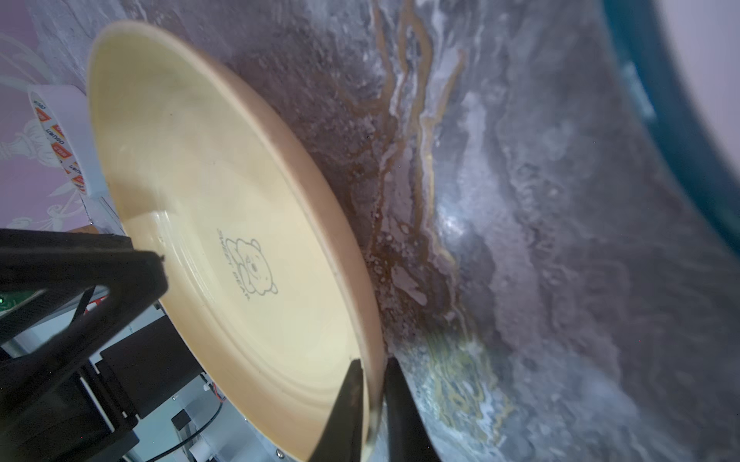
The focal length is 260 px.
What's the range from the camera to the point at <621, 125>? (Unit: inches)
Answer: The estimated depth of the point at <621, 125> from the camera is 2 in.
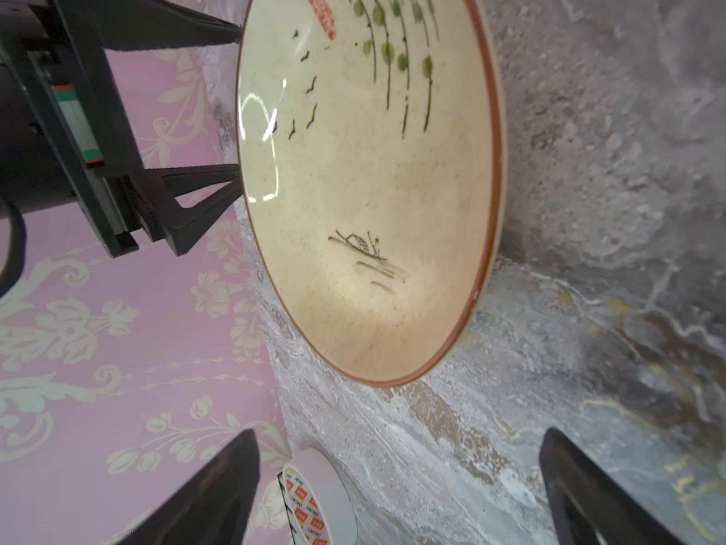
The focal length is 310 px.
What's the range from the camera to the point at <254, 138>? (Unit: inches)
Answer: The estimated depth of the point at <254, 138> from the camera is 8 in.
